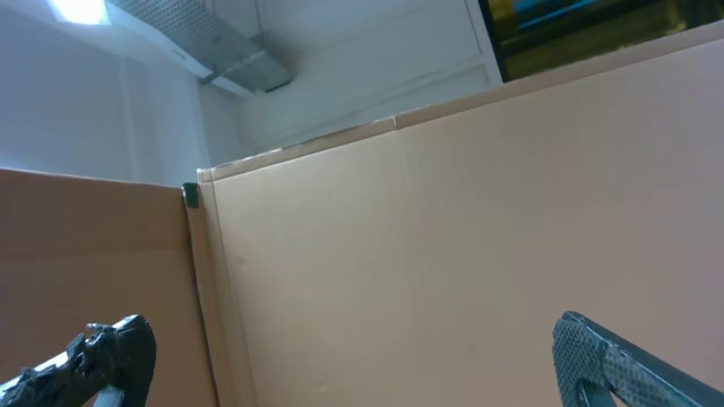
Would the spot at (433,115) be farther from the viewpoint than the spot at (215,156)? No.
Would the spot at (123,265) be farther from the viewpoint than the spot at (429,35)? No.
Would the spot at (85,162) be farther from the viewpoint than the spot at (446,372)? Yes.
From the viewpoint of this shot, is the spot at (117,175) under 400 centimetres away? Yes.
